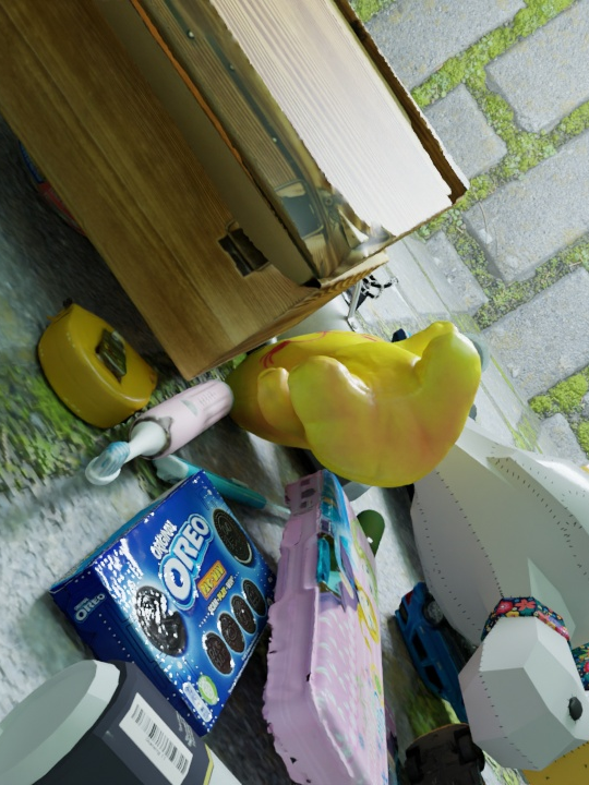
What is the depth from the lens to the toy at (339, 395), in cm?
63.1
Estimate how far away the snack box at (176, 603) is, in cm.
46.1
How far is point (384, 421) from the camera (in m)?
0.789
